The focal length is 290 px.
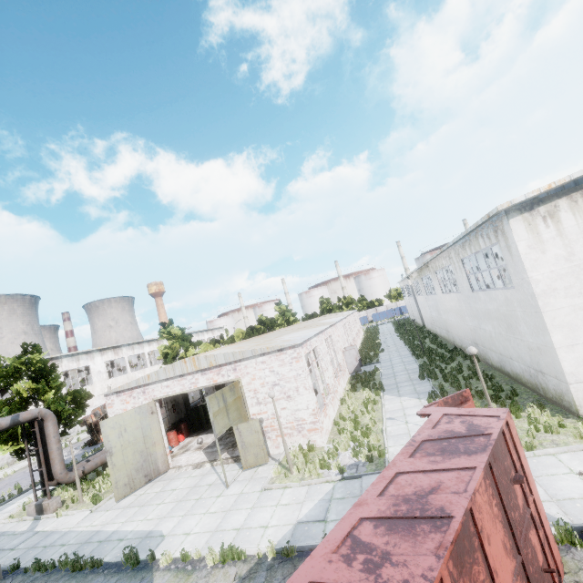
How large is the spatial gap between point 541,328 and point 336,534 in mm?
11498

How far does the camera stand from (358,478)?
10578mm

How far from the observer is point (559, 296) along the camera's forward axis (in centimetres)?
1055

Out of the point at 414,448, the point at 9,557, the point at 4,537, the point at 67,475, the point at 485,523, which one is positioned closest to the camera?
the point at 485,523

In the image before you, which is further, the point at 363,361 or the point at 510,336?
the point at 363,361

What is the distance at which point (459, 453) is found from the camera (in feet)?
16.6

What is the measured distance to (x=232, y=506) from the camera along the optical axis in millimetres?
11102

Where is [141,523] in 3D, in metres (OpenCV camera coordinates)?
(-6.01, 9.30, 11.70)

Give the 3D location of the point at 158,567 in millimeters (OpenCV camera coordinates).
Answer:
(-4046, 8440, 8898)

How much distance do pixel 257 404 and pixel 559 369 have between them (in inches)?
499

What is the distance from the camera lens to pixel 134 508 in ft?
42.9

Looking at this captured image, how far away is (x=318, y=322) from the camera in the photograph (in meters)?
33.1

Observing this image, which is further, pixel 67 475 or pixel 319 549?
pixel 67 475

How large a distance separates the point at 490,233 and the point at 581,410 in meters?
7.33

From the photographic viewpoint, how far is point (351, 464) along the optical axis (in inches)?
455

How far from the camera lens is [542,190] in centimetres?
1027

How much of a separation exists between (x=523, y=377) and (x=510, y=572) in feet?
41.5

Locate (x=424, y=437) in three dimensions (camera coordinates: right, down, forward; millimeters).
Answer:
(2648, 2921, 5824)

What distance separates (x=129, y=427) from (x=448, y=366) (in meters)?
20.7

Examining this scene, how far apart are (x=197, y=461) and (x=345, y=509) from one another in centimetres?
1028

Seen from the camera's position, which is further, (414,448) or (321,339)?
(321,339)

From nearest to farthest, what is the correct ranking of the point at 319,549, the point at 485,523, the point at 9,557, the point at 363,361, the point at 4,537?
the point at 319,549, the point at 485,523, the point at 9,557, the point at 4,537, the point at 363,361

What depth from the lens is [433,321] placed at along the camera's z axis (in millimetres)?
33938
